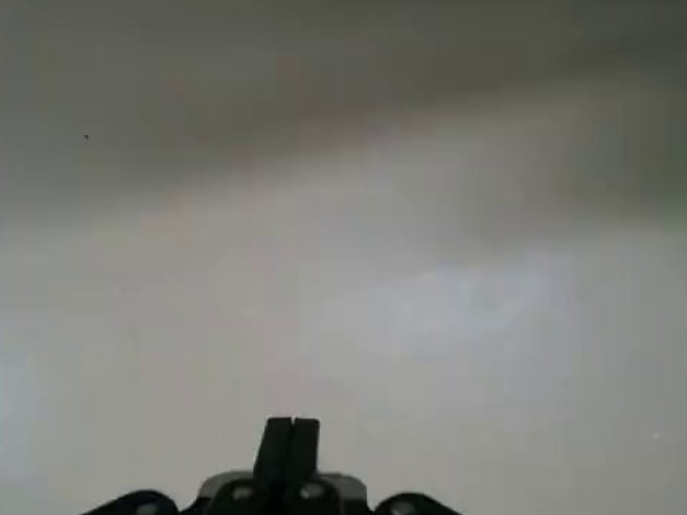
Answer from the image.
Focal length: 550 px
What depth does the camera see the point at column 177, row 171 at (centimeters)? 48.3 centimeters, roughly.
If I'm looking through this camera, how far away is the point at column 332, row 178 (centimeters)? Roughly 50.0 centimeters from the viewpoint.
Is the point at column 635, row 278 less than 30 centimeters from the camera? No
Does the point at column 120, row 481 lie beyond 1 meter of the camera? No
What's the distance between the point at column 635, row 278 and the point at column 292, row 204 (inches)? roughly 13.5 inches
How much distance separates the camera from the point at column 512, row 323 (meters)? 0.539 meters from the camera.
